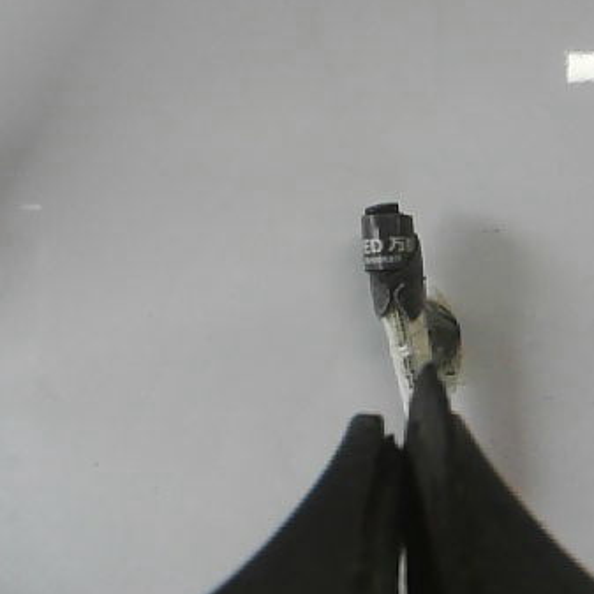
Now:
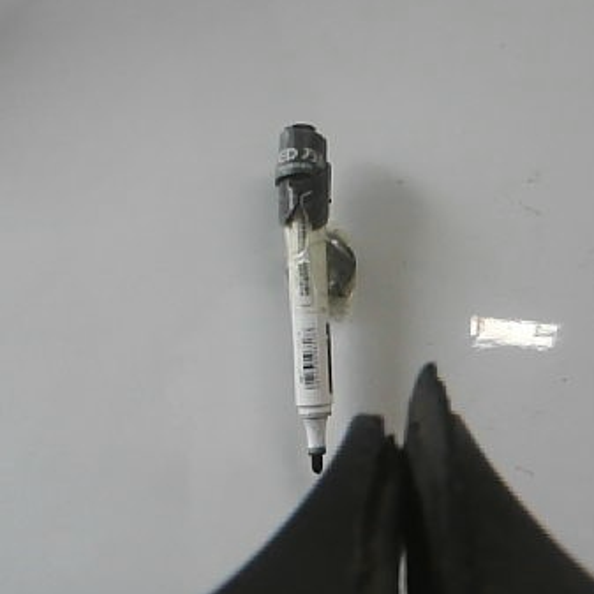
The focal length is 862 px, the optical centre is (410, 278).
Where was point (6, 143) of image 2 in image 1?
[81, 238]
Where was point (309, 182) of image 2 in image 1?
[400, 274]
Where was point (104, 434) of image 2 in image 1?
[243, 510]
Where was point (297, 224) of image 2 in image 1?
[394, 317]
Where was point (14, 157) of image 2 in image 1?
[93, 252]
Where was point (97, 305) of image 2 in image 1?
[209, 392]
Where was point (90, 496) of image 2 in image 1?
hidden
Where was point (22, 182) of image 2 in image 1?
[107, 277]
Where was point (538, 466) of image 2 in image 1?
out of view
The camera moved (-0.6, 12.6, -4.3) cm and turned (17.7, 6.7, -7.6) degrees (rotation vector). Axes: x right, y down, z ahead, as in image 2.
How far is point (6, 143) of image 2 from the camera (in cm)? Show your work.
Same point in image 1: (81, 238)
Lens distortion: small
Without the rotation = (81, 238) rotated by (-17.7, -6.7, 7.6) degrees = (-61, 459)
Parallax in y = 459 - 143 = 316 px
Pixels from centre = 459 - 278 = 181 px
Depth = (focal length * move down - pixels from centre * move ahead) / parallax = (862 * 12.6 - 181 * (-4.3)) / 316 = (10861.2 - (-778.3)) / 316 = 11639.5 / 316 = 36.8 cm
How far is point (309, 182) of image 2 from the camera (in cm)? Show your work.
Same point in image 1: (400, 274)
Lens distortion: small
Without the rotation = (400, 274) rotated by (-17.7, -6.7, 7.6) degrees = (277, 541)
Parallax in y = 541 - 182 = 359 px
Pixels from centre = 541 - 278 = 263 px
Depth = (focal length * move down - pixels from centre * move ahead) / parallax = (862 * 12.6 - 263 * (-4.3)) / 359 = (10861.2 - (-1130.9)) / 359 = 11992.1 / 359 = 33.4 cm
